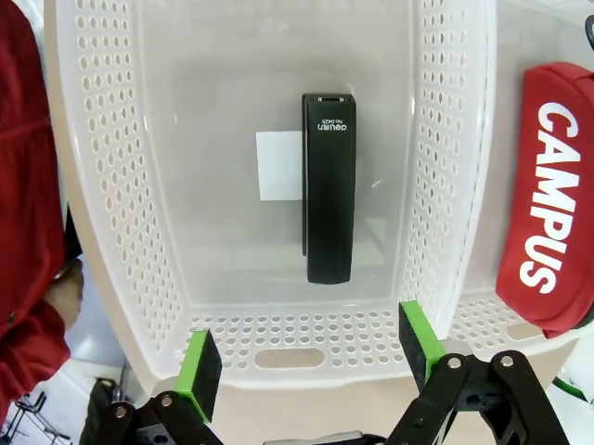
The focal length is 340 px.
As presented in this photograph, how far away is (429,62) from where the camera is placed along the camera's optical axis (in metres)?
0.181

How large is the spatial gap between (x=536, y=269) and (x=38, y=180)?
0.457m

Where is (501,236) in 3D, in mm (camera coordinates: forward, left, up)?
(257, -178, -8)

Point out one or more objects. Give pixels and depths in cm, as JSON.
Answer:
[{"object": "stapler", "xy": [329, 187], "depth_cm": 19.4}, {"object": "pouch", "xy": [545, 199], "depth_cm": 20.4}]

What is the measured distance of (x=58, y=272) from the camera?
334mm

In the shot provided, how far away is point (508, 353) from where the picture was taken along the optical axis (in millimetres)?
90

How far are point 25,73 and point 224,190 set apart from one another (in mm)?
226

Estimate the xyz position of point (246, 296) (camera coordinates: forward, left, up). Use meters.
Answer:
(0.282, 0.043, -0.058)

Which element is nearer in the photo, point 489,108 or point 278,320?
point 489,108

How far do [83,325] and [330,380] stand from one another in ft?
5.782

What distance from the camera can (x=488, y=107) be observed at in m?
0.141

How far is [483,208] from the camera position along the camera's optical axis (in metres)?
0.245

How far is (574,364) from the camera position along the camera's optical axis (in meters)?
0.504

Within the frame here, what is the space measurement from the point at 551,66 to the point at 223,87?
0.738 ft

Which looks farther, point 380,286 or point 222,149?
point 380,286

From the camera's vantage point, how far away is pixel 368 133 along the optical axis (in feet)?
0.718

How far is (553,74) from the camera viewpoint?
159mm

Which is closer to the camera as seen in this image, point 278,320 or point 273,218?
point 273,218
